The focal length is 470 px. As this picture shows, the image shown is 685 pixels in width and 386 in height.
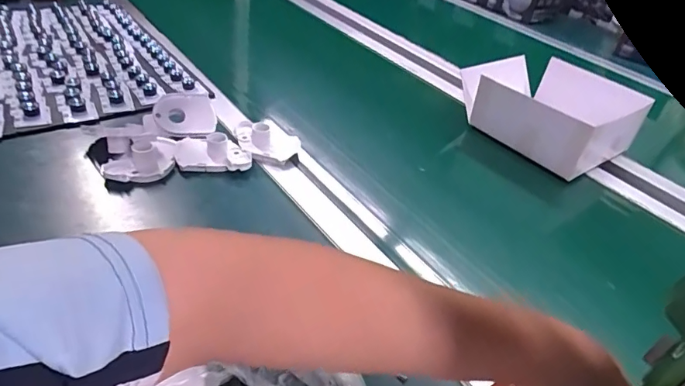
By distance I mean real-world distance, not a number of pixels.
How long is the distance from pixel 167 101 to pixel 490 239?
1.786ft

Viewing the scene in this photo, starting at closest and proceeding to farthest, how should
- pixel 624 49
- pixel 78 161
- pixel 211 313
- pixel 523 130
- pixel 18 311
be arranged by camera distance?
pixel 18 311 → pixel 211 313 → pixel 78 161 → pixel 523 130 → pixel 624 49

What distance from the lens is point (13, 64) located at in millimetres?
732

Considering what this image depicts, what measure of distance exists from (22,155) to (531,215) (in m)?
0.720

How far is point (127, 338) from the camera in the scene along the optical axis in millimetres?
202

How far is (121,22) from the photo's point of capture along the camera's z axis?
0.915 m

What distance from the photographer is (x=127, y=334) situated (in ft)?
0.663

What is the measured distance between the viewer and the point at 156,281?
0.224 metres

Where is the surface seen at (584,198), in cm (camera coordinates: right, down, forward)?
(35.9, 0.7, 70.3)

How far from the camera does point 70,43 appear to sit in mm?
833

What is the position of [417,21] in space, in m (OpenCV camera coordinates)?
(0.242, -0.554, 1.531)

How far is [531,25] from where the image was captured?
129.1 centimetres

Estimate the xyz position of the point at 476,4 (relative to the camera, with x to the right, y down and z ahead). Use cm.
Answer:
(38.1, -53.5, 134.4)

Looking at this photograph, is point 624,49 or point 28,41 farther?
point 624,49

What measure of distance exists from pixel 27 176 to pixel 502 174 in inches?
27.00

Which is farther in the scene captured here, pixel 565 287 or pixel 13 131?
pixel 565 287

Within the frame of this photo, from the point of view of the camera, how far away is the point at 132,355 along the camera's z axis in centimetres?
20.5

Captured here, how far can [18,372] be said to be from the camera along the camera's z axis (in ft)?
0.567

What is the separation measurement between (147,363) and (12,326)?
0.195 ft

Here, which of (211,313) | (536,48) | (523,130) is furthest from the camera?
(536,48)

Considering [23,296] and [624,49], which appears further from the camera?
[624,49]

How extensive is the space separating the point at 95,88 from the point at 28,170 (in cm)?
20.2

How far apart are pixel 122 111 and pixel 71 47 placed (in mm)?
236
